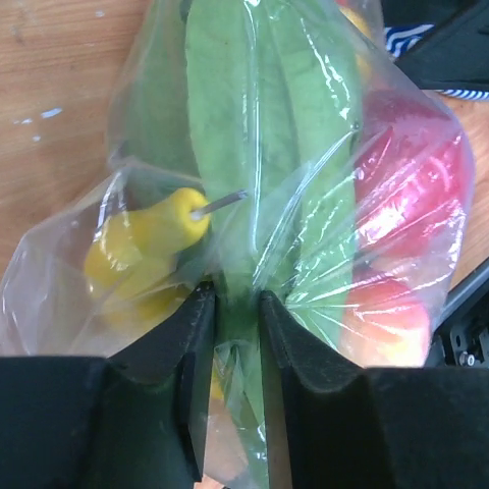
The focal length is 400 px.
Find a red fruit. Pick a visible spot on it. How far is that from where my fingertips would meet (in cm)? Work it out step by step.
Where the fingertips would meet: at (236, 297), depth ~ 14.9 cm
Red fruit: at (414, 163), depth ~ 16.4 cm
Forward = object depth - fingertip depth = 16.4 - 14.9 = 1.5 cm
Right of the fingertips ~ 7.4 cm
Down from the fingertips ~ -5.4 cm
Straight-line distance = sqrt(forward**2 + right**2 + down**2) = sqrt(1.5**2 + 7.4**2 + (-5.4)**2) = 9.3 cm
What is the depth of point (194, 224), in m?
0.139
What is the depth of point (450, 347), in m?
0.344
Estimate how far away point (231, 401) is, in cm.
14.8
